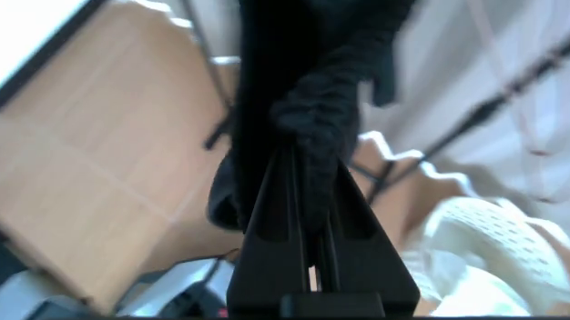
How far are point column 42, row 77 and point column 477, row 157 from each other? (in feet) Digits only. 7.1
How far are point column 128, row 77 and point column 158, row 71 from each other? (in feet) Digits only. 0.5
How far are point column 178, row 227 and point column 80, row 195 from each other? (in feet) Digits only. 1.7
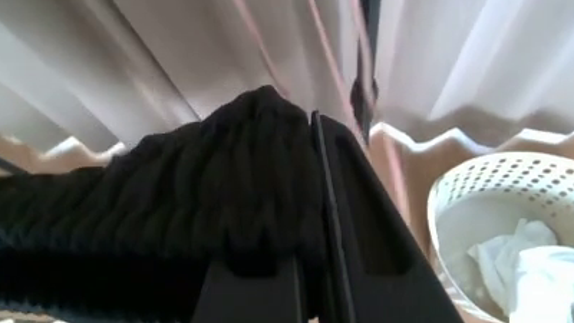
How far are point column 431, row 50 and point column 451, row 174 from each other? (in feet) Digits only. 1.0
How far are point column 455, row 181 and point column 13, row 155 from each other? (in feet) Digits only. 4.3
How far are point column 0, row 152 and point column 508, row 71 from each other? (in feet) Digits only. 4.7
